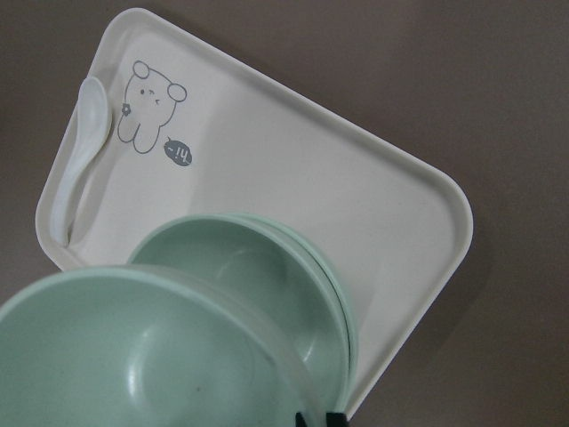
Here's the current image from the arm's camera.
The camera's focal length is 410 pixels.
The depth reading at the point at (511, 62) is 216 millimetres.
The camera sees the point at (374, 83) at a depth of 246 millimetres.
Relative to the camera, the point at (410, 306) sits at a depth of 237 millimetres.
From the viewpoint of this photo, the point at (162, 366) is 208 millimetres away.
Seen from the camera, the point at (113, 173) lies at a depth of 335 millimetres.
